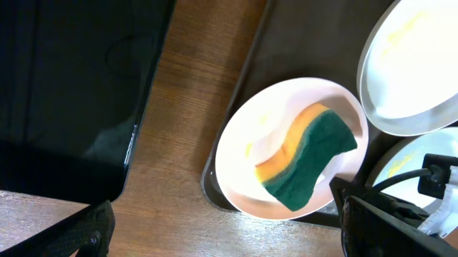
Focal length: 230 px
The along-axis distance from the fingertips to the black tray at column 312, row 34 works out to 19.1 centimeters.
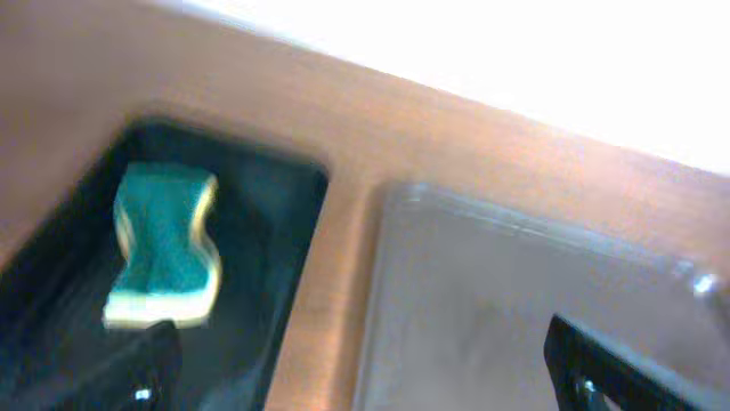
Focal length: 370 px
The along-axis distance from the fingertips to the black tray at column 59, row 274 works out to 15.2 centimeters.
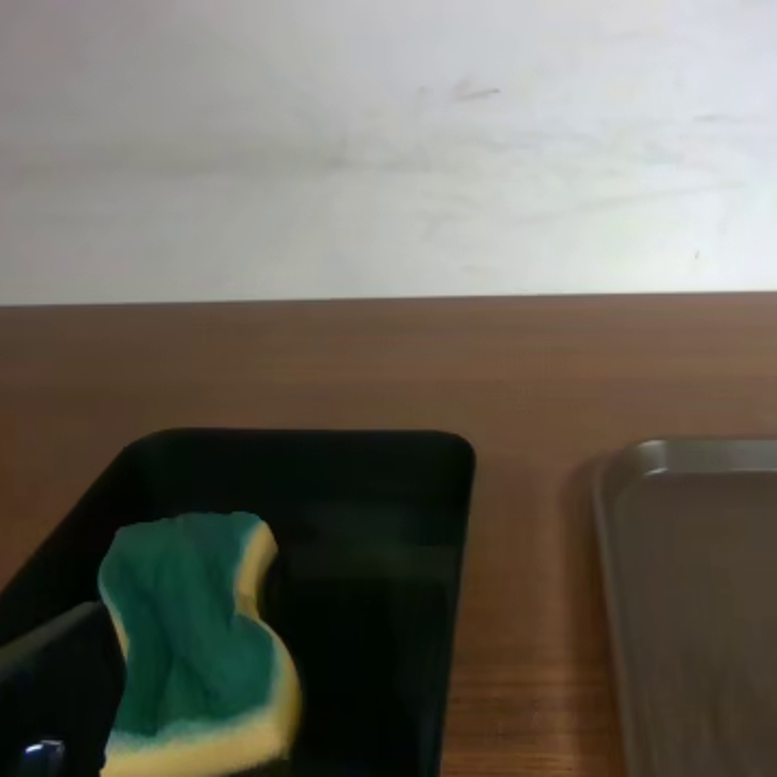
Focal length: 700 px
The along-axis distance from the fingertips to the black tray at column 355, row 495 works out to 24.6 centimeters.
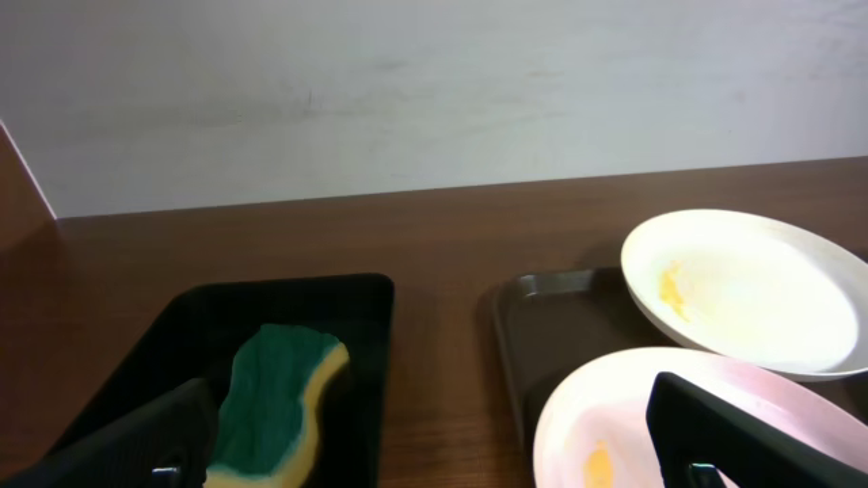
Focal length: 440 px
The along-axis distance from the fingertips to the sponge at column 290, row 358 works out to 16.4 centimeters.
